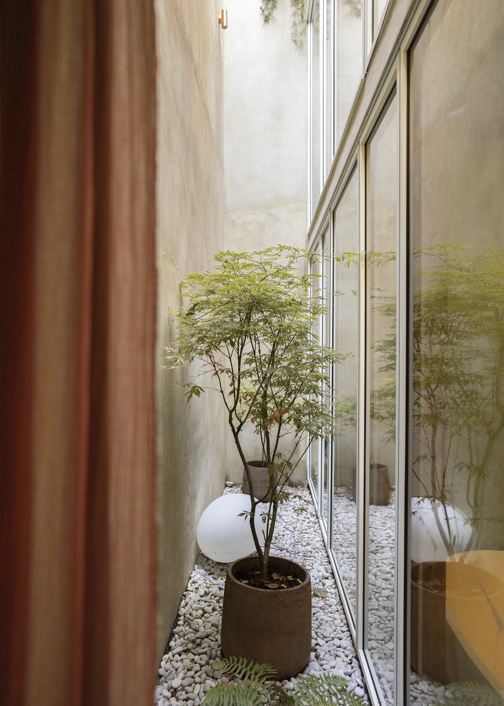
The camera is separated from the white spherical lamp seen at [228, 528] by 3.1 metres.
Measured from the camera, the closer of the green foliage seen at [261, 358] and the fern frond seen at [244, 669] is the fern frond.
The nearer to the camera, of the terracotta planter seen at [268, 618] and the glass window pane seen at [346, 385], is the terracotta planter.
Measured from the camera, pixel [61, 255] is 0.9 metres away.
